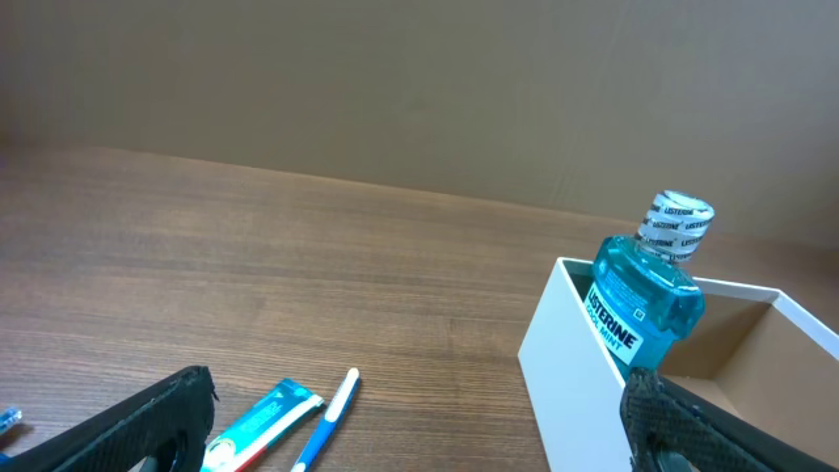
<question>If the left half of the photo were blacked out, could you still see the blue bottle located at (645, 300)?</question>
<answer>yes</answer>
<question>Splitting the image down the middle, would the right piece hold less or more of the blue bottle located at (645, 300) than the left piece?</question>
<answer>more</answer>
